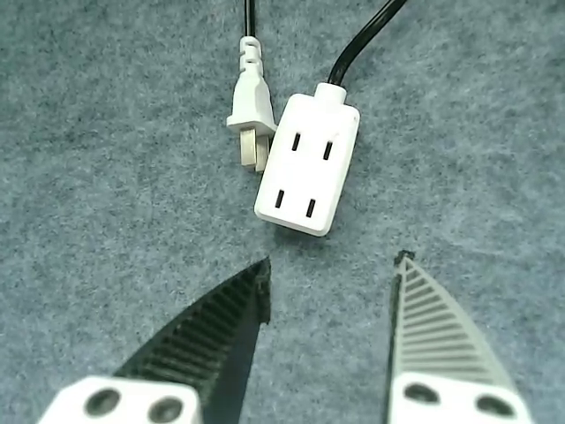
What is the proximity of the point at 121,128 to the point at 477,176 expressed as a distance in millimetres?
151

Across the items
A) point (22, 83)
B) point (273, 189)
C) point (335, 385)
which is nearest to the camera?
point (273, 189)

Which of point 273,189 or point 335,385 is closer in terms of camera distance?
point 273,189

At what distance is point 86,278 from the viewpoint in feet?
0.611

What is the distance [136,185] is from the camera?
179mm

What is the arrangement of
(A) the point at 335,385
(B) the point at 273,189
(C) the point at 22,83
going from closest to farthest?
(B) the point at 273,189 < (A) the point at 335,385 < (C) the point at 22,83

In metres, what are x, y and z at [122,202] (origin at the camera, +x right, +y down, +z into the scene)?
(-0.072, -0.004, 0.181)

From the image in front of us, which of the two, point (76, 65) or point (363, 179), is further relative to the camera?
point (76, 65)

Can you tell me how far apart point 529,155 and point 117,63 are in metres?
0.174

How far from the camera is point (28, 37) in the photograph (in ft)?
0.610

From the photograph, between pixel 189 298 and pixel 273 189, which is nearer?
pixel 273 189

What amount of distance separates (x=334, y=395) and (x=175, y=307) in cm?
7.8

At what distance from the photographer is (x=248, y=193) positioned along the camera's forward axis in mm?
170

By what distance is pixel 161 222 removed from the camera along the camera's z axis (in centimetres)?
17.8

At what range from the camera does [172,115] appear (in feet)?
0.573

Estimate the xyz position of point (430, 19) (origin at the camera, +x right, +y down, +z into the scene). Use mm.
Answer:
(57, -73, 153)

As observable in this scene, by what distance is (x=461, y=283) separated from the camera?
15.6 centimetres

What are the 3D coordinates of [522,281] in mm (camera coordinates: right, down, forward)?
(91, 26, 152)

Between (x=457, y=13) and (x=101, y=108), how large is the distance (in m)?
0.153

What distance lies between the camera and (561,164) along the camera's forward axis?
0.147m

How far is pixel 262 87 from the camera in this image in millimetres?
156

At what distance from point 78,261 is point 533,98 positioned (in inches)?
7.99
